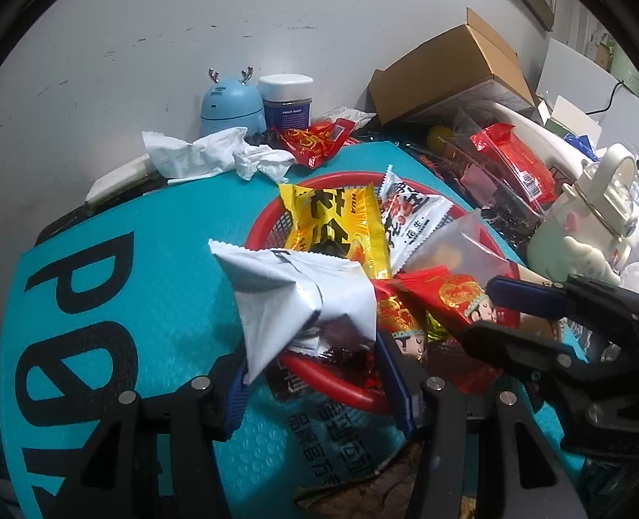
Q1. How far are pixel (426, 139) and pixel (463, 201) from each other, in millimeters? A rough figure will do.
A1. 177 mm

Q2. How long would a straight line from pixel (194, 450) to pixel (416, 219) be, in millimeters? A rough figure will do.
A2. 178 mm

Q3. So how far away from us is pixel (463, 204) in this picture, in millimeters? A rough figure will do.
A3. 276 mm

